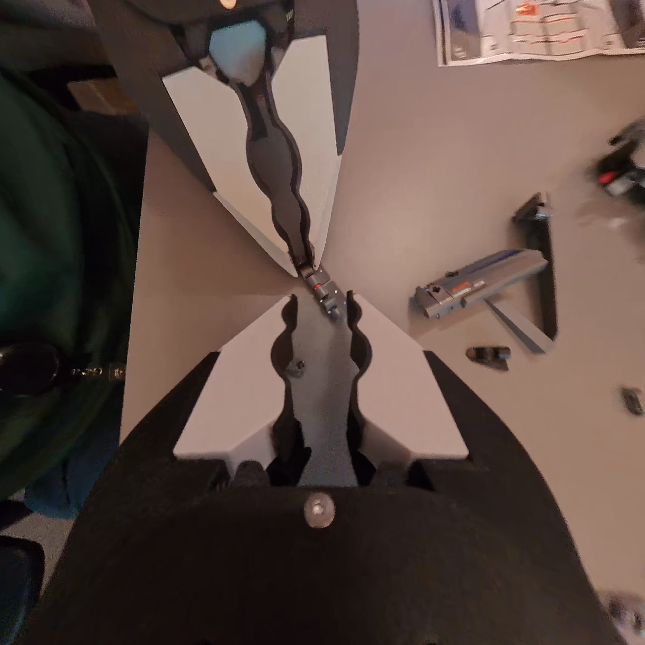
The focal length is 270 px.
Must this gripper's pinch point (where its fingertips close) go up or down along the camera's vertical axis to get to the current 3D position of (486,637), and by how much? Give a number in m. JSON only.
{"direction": "down", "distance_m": 0.058}

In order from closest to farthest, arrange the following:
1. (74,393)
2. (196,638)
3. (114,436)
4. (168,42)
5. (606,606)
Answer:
(196,638) < (168,42) < (606,606) < (74,393) < (114,436)

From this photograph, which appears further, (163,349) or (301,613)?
(163,349)

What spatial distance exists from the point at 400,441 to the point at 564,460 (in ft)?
0.49

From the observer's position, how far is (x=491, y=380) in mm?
160

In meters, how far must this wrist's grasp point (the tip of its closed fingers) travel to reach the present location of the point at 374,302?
0.04

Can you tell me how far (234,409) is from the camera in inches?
2.86

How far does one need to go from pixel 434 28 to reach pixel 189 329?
0.30 m

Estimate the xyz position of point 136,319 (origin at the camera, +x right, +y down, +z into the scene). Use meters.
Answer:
(-0.121, -0.002, 0.176)

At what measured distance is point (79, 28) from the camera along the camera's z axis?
294 mm

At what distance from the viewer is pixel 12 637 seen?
0.640ft

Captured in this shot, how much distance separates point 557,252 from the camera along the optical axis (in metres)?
0.17

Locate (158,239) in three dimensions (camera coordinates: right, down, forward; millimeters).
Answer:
(-114, -57, 188)

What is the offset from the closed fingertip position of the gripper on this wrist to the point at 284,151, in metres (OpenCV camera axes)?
(-0.028, -0.110, 0.044)

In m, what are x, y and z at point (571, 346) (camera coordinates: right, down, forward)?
(0.148, 0.015, 0.162)

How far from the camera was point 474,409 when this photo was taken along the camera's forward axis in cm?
7.3

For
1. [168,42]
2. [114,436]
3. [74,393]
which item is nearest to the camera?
[168,42]

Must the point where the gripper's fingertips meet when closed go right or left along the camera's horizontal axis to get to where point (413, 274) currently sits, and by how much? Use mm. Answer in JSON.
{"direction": "right", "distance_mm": 58}

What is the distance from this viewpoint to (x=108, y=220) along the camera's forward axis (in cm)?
19.9

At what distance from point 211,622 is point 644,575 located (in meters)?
0.22

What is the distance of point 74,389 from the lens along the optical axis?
0.18 meters

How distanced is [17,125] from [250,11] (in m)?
0.15

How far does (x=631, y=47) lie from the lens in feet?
0.66

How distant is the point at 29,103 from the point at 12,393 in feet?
0.58

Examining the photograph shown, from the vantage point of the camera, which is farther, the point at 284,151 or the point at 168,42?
the point at 284,151

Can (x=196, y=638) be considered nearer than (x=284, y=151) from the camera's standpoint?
Yes

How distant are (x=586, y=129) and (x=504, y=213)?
0.09m
